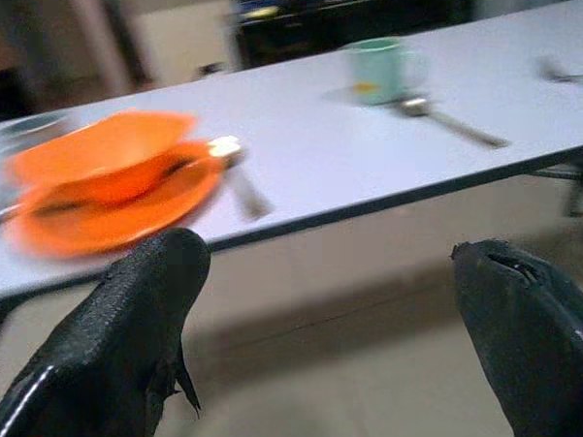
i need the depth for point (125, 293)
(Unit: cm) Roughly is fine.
7cm from the camera.
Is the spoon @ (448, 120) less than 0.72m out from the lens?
Yes.
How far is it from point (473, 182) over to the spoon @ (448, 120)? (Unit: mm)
Roughly 145mm.
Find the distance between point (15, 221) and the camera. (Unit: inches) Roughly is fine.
Roughly 16in from the viewpoint.
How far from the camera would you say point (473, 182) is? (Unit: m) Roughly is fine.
Somewhere near 0.39m.
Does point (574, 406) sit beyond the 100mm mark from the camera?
No.
